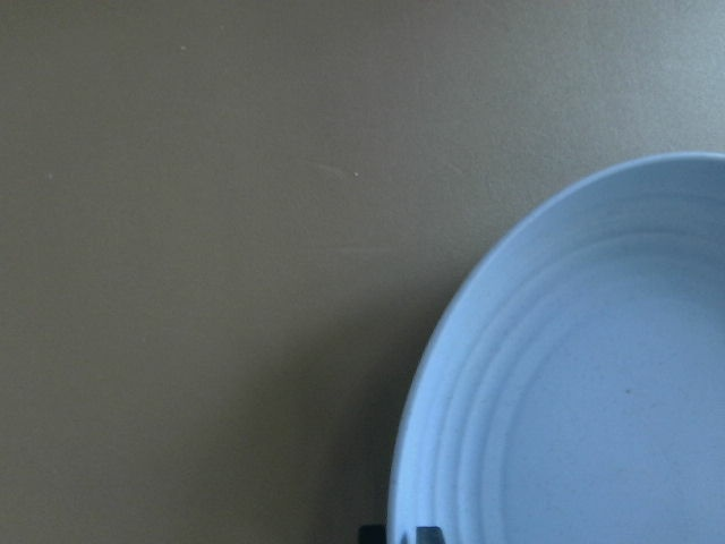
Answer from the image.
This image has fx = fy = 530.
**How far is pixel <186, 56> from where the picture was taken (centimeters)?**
~17.1 centimeters

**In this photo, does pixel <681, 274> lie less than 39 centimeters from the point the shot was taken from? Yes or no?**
yes

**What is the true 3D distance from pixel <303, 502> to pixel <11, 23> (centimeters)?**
~17.1 centimeters

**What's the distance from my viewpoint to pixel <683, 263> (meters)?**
~0.193 meters

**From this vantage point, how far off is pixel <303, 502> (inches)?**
~6.3 inches

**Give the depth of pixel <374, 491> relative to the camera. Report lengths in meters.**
~0.164 meters

